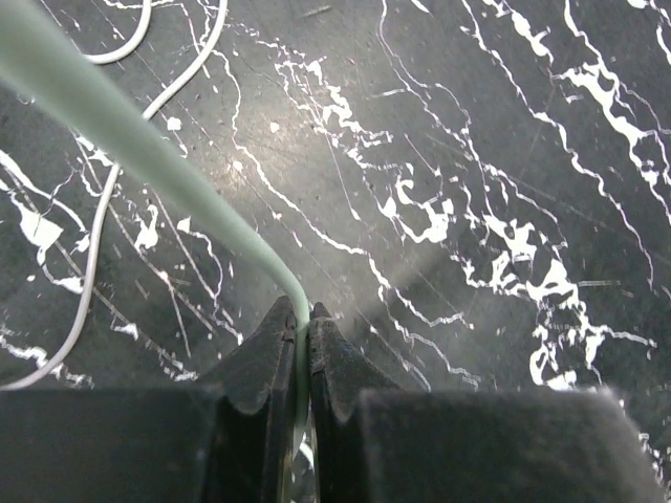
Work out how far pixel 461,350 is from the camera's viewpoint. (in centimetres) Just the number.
26.4
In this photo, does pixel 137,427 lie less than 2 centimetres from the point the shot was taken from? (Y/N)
N
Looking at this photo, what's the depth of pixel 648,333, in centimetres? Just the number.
29.6
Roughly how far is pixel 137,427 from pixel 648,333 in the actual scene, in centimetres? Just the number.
34.2
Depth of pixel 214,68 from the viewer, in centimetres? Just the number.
21.9
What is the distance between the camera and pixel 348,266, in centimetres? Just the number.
24.3
